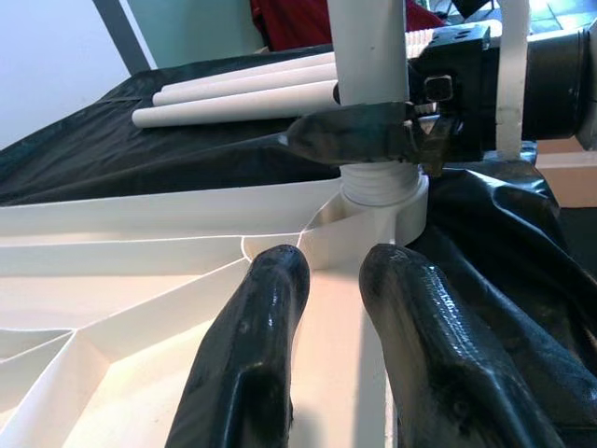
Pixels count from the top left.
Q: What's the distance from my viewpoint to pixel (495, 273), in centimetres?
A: I'd say 20.1 cm.
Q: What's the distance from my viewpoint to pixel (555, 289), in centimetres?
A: I'd say 18.3 cm.
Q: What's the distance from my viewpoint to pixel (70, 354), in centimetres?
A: I'd say 17.3 cm.
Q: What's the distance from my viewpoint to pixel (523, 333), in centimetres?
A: I'd say 16.2 cm.
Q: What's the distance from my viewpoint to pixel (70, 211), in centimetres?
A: I'd say 31.5 cm.
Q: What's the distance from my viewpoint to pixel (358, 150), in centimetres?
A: I'd say 17.3 cm.
